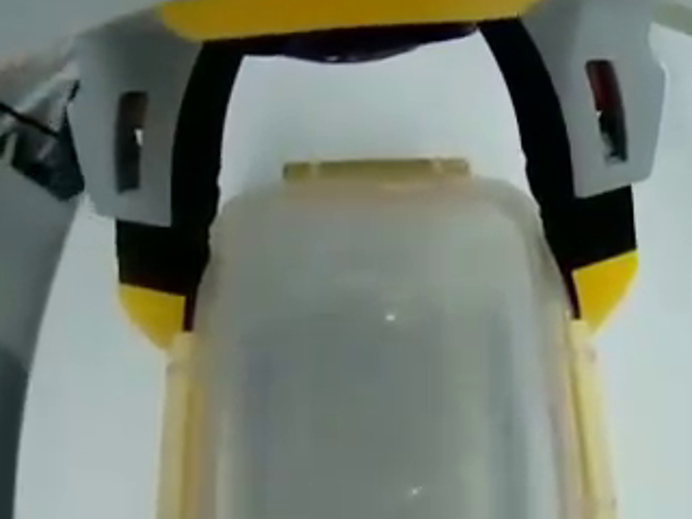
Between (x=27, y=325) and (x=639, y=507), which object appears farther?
(x=27, y=325)

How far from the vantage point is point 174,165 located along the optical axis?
0.090 meters

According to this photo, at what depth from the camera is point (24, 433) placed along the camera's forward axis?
0.615 ft

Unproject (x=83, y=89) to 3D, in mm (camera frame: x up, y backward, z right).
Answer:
(35, -73, -50)

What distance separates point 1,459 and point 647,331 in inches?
14.21

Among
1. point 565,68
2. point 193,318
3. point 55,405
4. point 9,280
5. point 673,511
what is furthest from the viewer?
point 9,280

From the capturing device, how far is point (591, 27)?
0.065 metres

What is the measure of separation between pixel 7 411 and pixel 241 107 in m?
0.242

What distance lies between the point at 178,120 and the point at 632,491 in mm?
210

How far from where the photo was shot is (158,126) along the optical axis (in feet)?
0.270

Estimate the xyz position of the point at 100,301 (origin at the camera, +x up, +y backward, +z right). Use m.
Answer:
(-0.016, -0.224, -0.134)

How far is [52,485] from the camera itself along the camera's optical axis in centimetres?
17.2

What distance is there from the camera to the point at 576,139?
0.082 metres

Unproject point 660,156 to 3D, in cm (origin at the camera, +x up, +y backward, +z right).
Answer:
(8.4, -25.9, 21.1)

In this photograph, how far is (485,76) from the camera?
30.3cm

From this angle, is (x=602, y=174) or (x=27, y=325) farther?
(x=27, y=325)

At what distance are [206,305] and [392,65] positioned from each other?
0.258m

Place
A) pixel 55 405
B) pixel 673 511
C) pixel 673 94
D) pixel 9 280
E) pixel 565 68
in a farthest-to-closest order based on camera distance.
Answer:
pixel 673 94 > pixel 9 280 > pixel 55 405 > pixel 673 511 > pixel 565 68

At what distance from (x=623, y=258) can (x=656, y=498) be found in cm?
13.0

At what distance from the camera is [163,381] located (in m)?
0.197

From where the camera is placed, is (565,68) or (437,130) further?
(437,130)

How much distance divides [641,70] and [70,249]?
0.941 ft

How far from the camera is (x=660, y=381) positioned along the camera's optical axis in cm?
17.6
